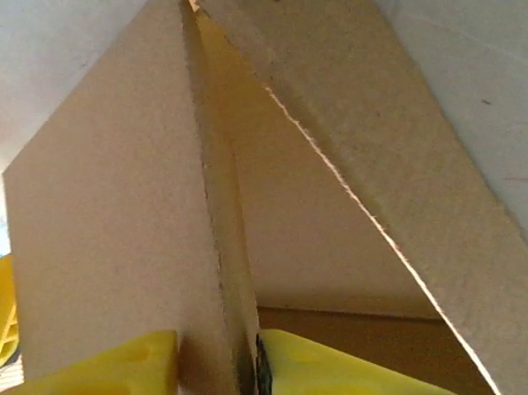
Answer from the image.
How far must the arm move sideways so the gripper is aligned with the box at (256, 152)? -> Right 1.5 cm.
Is the box still farther away than 4 cm along the line the tool tip is pointing? Yes or no? -> Yes.
